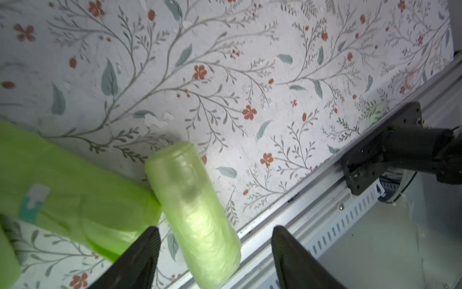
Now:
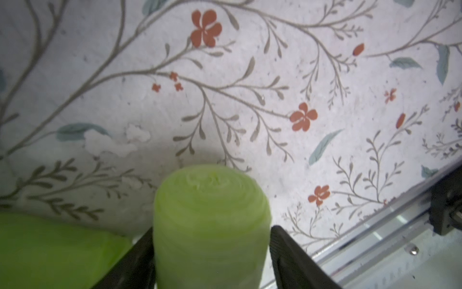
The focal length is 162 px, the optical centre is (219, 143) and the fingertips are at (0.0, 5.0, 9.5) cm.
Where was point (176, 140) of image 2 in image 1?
[186, 120]
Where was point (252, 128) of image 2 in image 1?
[223, 116]
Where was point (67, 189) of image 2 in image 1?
[132, 143]
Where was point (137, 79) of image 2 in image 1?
[170, 91]
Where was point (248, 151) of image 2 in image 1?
[222, 129]
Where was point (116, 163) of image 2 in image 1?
[157, 131]
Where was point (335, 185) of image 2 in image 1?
[275, 153]
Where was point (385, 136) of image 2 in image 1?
[298, 125]
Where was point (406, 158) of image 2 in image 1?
[315, 139]
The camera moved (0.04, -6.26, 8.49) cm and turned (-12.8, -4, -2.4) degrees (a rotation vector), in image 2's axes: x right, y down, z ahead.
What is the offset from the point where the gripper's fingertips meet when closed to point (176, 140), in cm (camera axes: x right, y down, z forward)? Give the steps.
Match in image 1: (186, 120)
Lens distortion: small, but non-square pixels can throw off triangulation
Depth ≈ 8.7 cm
Right of the camera = (x - centre x) × depth / focal length = (176 - 219) × 8.7 / 162 = -2.3 cm
Down from the camera = (y - centre y) × depth / focal length = (140 - 143) × 8.7 / 162 = -0.2 cm
From the fingertips = (right, down, depth) - fingertips = (-2.3, -0.2, 8.7) - (0.0, 5.0, 9.5) = (-2.3, -5.2, -0.8) cm
Between the fingers? no
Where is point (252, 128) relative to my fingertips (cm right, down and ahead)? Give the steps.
Match in image 1: (223, 116)
Lens distortion: small, but non-square pixels can throw off triangulation
Depth ≈ 9.6 cm
Right of the camera = (x - centre x) × depth / focal length = (252 - 219) × 9.6 / 162 = 2.0 cm
Down from the camera = (y - centre y) × depth / focal length = (128 - 143) × 9.6 / 162 = -0.9 cm
From the fingertips = (right, down, depth) - fingertips = (2.0, -0.9, 9.6) - (0.0, 5.0, 9.5) = (2.0, -5.9, 0.1) cm
Between the fingers? no
